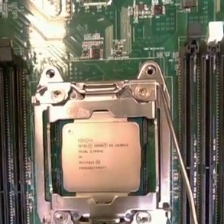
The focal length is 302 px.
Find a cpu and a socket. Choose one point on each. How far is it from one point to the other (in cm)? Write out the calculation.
Cpu: pixel (100, 157), depth ≈ 16.5 cm
Socket: pixel (102, 100), depth ≈ 16.5 cm
Offset across the image ≈ 3.1 cm
Depth offset = 16.5 − 16.5 = 0.0 cm
Distance = √(offset across the image² + depth offset²) = √(3.1² + 0.0²) = 3.1 cm
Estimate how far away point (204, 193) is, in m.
0.165
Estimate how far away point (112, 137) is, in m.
0.164
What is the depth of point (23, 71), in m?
0.174
